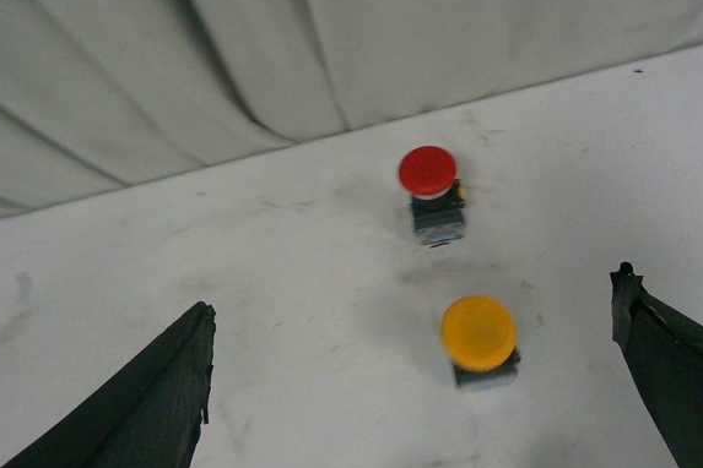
on the wrist cam picture how far up or down is the yellow button from where the fingers aim
(Unit: millimeters)
down by 114 mm
In the direction the gripper is pointing, how far off is the yellow button? (Unit: millimeters)
about 102 mm
Quick one: is the yellow button leftward of the tool tip? Answer yes or no.
no
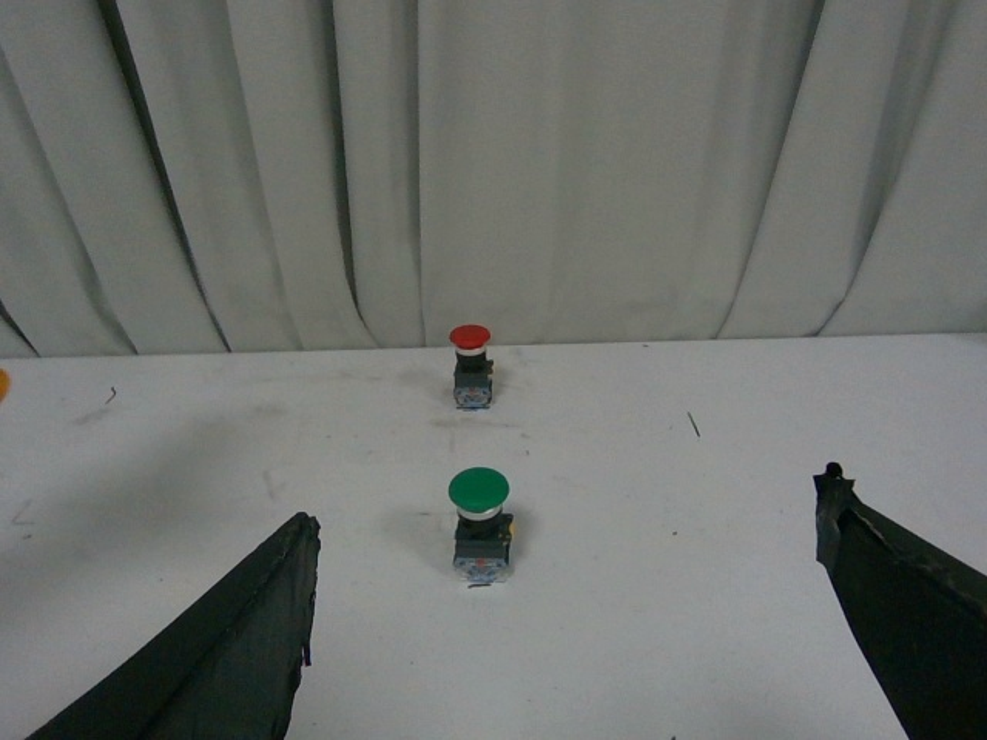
on the wrist cam picture how far up or down is the green switch @ <480, 526> from where the fingers aim
(Unit: millimeters)
down by 203 mm
In the direction the gripper is pointing, how far off is the green switch @ <480, 526>? (Unit: millimeters)
about 210 mm
Quick one: is the green switch @ <480, 526> leftward of the tool tip? Answer yes or no.
yes
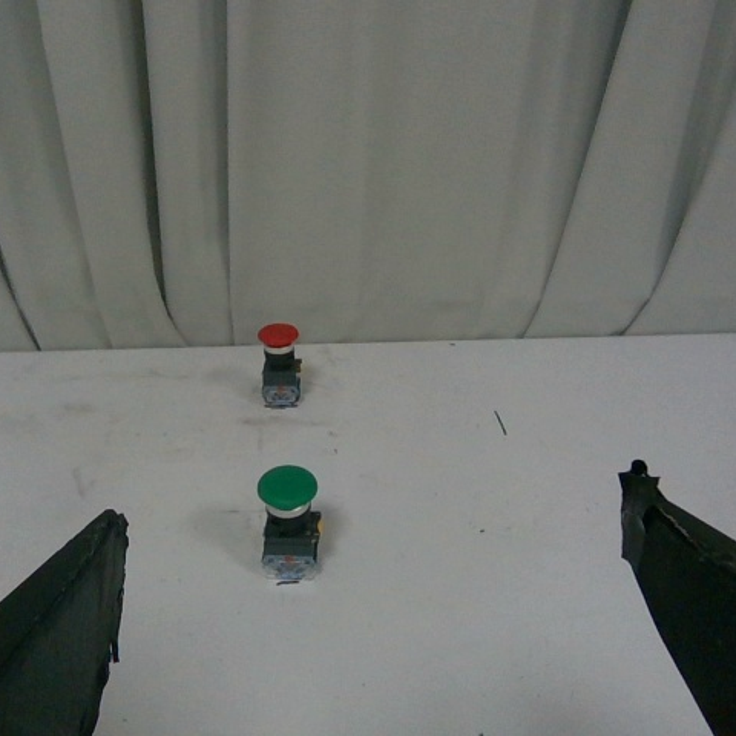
on the wrist cam picture how far up or down is the green-capped switch @ <287, 523> from where the fingers aim
(Unit: millimeters)
down by 202 mm
In the direction the gripper is pointing, how far off is the green-capped switch @ <287, 523>? (Unit: millimeters)
about 209 mm
Quick one: is the green-capped switch @ <287, 523> leftward of the tool tip? Answer yes or no.
yes
